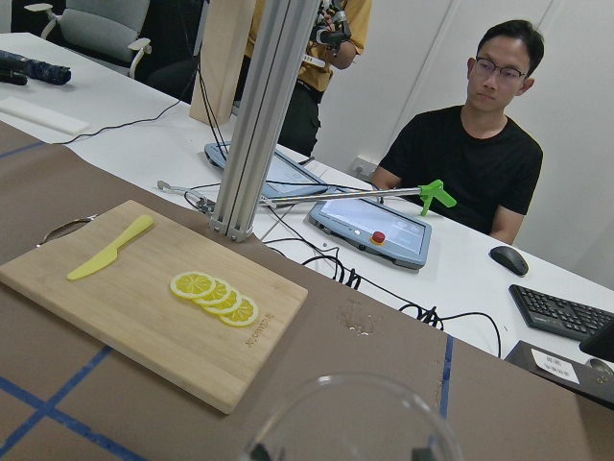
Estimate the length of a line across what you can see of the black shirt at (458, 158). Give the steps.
Physical size: about 46.9 cm
Opposite edges: (399, 133), (533, 191)
Size in pixels = sqrt((533 - 399)^2 + (191 - 133)^2) = 146 px
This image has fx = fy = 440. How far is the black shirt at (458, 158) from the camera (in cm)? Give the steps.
Distance from the camera = focal length * physical size / size in pixels = 440 * 46.9 / 146 = 141.3 cm
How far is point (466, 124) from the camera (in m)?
1.43
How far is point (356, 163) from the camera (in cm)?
265.6
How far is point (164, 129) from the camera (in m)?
1.26
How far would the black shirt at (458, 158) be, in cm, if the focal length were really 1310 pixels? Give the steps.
Distance from the camera = focal length * physical size / size in pixels = 1310 * 46.9 / 146 = 420.8 cm
